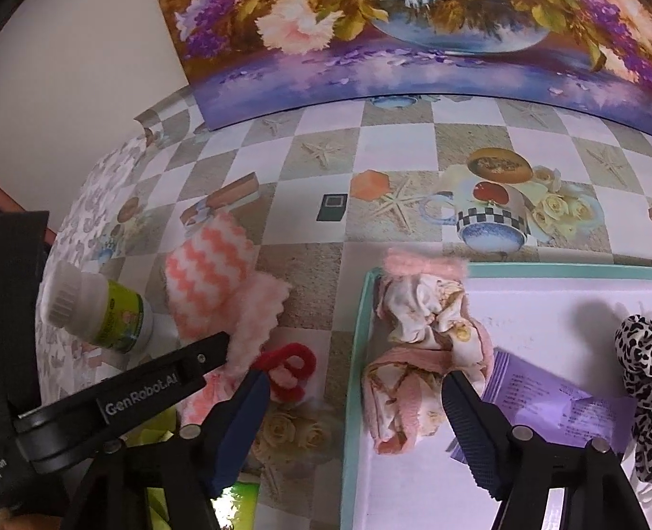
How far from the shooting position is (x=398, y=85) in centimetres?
25.1

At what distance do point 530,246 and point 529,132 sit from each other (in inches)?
4.81

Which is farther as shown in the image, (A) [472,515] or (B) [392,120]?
(B) [392,120]

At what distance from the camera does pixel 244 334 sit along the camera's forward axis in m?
0.169

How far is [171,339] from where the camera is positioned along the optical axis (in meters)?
0.216

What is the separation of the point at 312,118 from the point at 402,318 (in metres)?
0.238

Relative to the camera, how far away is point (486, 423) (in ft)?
0.221

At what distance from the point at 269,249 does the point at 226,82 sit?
8.89 inches

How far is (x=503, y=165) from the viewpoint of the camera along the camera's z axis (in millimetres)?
189

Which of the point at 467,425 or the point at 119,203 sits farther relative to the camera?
the point at 119,203

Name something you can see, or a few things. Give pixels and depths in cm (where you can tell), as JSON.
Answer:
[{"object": "floral painting", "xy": [420, 29]}, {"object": "teal tray", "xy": [360, 340], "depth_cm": 13.9}, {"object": "green box", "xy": [240, 517], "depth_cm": 12.1}, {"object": "red scrunchie", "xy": [291, 369], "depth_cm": 17.2}, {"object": "pink floral cloth", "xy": [420, 340], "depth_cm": 13.0}, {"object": "purple packet", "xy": [554, 398], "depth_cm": 10.4}]

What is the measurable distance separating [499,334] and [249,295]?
15.2 centimetres

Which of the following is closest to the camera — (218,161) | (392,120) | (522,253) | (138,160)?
(522,253)

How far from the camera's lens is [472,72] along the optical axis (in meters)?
0.215

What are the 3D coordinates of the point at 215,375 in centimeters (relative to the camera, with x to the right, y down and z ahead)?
(-6.8, 6.5, 16.0)

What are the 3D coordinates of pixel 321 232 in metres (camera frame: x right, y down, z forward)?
(-0.004, -0.023, 0.211)

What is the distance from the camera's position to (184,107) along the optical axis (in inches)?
14.38

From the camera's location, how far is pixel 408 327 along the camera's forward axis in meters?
0.128
